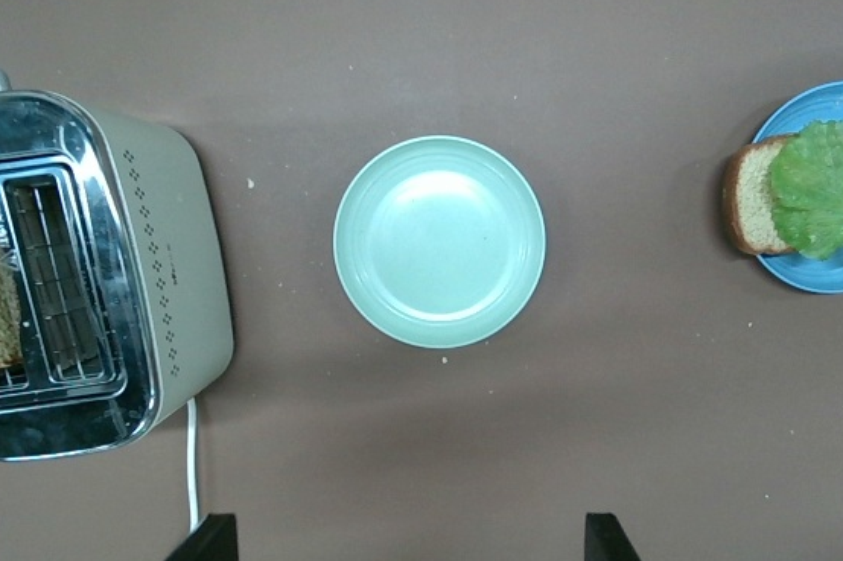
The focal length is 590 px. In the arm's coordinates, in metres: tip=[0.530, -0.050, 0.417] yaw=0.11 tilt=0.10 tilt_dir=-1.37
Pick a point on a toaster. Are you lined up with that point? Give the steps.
Toaster: at (92, 198)
Spot straight below the gripper: (436, 286)
Offset right in the image ≈ -0.221 m
Offset up in the image ≈ 0.092 m
Image right, in the arm's axes = (cos(yaw), sin(yaw)) = (cos(0.11), sin(0.11)) = (0.994, 0.110)
Image up, in the arm's axes = (-sin(yaw), cos(yaw)) = (-0.110, 0.994)
Move = offset right · image right + offset up · image up = -0.221 · (0.994, 0.110) + 0.092 · (-0.110, 0.994) = (-0.230, 0.067) m
New position = tip + move = (0.530, -0.050) + (-0.230, 0.067) = (0.300, 0.017) m
Distance to move = √((-0.230)² + 0.067²) = 0.240 m
Lined up (within 0.02 m)? 0.240 ≥ 0.02, so no
